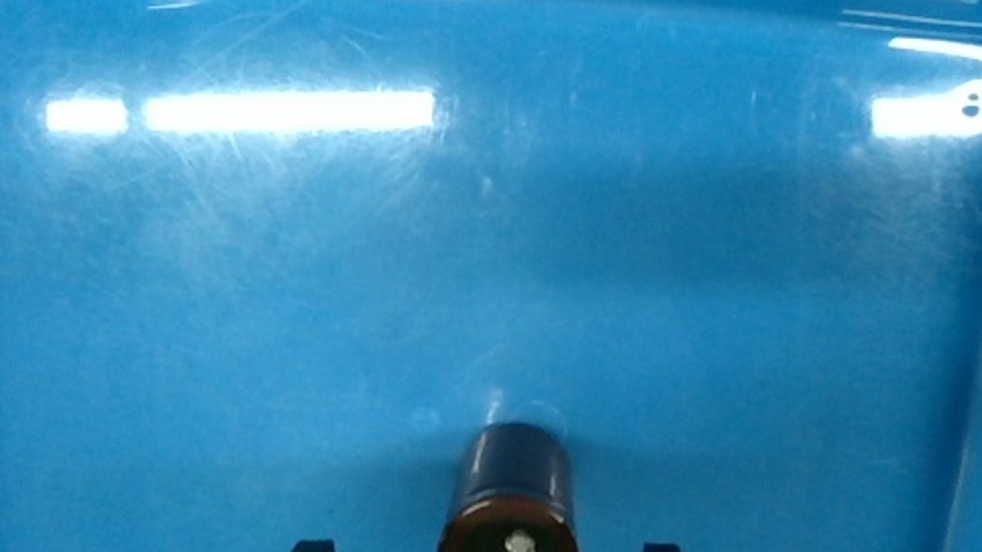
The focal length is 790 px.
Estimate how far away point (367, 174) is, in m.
0.20
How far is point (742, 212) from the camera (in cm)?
19.7
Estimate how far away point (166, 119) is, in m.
0.19
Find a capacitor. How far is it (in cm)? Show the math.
Location: (510, 528)
Edges: (447, 523), (573, 523)
Span in pixels = 573 - 447 = 126 px
Real span ≈ 2.6 cm
Distance = focal length * real span / span in pixels = 790 * 2.6 / 126 = 16.3 cm
